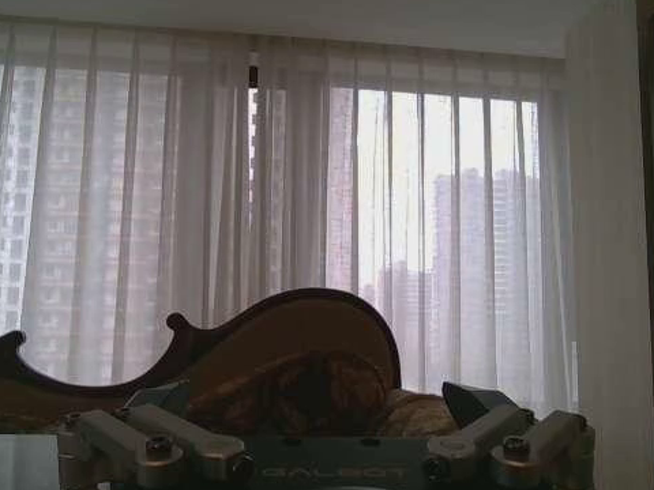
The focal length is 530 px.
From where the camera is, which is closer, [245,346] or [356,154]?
[245,346]

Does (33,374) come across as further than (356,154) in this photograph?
No

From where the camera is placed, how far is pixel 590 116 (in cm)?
218.3

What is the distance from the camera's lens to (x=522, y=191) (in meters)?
2.798

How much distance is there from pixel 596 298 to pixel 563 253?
752 mm

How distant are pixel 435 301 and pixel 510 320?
1.280 ft

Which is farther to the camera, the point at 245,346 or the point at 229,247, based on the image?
the point at 229,247

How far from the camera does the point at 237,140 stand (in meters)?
2.576

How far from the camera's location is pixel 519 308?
2.687m

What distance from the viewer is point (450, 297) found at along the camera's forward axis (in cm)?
263.2

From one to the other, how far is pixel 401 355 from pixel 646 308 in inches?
42.13

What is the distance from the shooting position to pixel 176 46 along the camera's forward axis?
258.5 cm

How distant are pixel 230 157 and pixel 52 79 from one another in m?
0.911

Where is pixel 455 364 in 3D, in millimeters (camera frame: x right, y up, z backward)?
(613, -573, -2578)

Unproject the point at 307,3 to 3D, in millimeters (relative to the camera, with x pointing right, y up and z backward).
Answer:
(-85, 985, -2207)

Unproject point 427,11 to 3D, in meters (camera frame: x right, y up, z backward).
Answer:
(0.408, 0.963, -2.263)

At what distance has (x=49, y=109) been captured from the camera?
2430mm

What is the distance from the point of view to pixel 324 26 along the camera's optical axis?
94.56 inches

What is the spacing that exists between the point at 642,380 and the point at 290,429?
3.940ft

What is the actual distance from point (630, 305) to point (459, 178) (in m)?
1.073

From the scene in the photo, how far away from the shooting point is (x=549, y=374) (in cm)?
270.4
